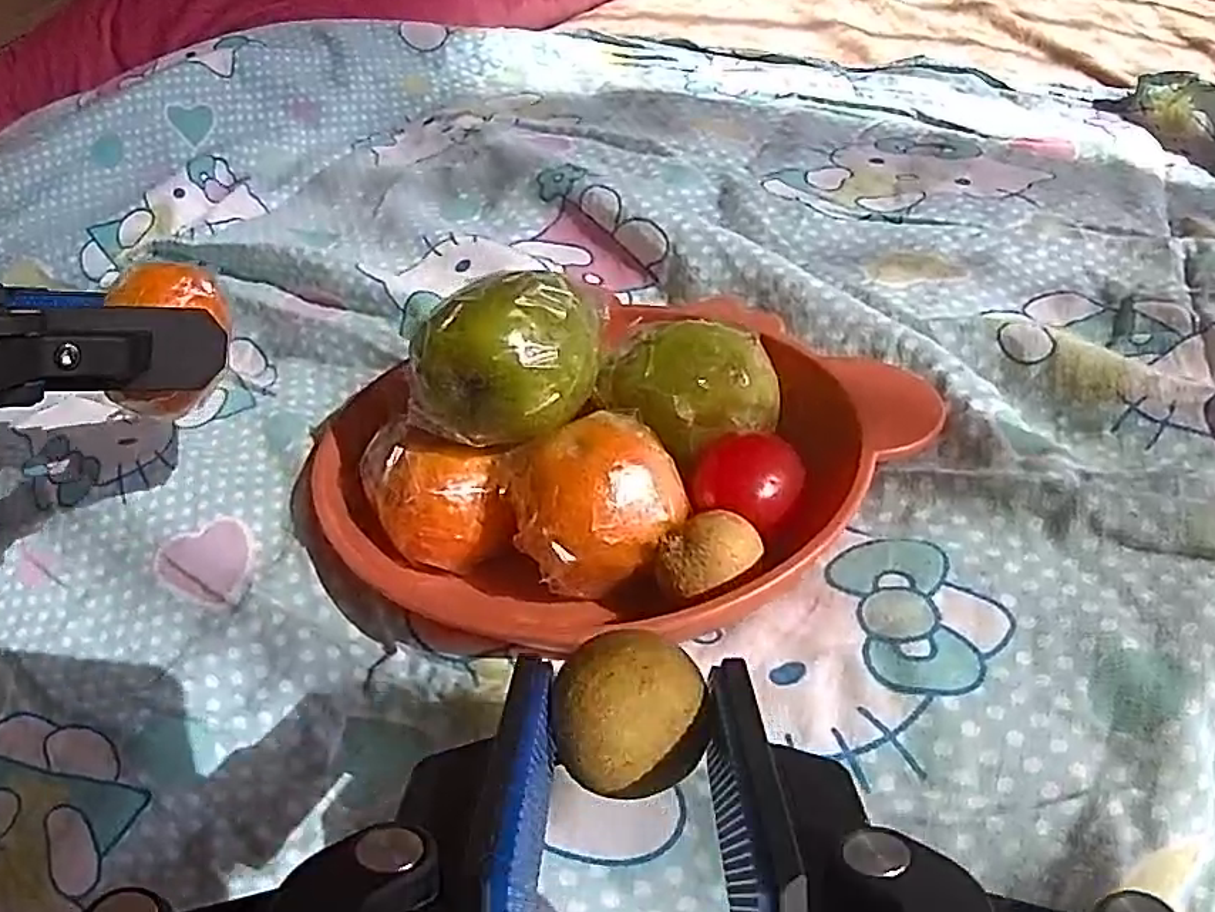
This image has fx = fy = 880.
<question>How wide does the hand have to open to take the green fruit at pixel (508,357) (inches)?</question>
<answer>1.8 inches</answer>
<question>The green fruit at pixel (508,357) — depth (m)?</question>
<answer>0.197 meters</answer>
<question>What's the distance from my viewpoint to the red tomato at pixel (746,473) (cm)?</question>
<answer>20.4 centimeters</answer>
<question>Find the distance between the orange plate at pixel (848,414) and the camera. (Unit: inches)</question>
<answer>8.4 inches</answer>
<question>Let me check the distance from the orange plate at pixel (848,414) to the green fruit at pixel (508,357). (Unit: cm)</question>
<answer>8.5 centimeters</answer>
